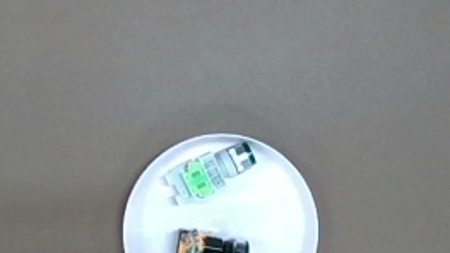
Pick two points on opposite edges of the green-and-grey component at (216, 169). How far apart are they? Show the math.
Actual size: about 8.1 cm
Opposite edges: (174, 191), (252, 152)
Size in the image = sqrt((252 - 174)^2 + (191 - 152)^2) = 87 px
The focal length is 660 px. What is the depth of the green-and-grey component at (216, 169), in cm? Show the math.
Distance = focal length * actual size / size in the image = 660 * 8.1 / 87 = 61.4 cm
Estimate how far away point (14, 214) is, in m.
0.631
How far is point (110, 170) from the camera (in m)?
0.636
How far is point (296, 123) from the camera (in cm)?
64.3
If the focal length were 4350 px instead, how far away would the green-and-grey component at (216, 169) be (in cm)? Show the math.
Distance = focal length * actual size / size in the image = 4350 * 8.1 / 87 = 405.0 cm
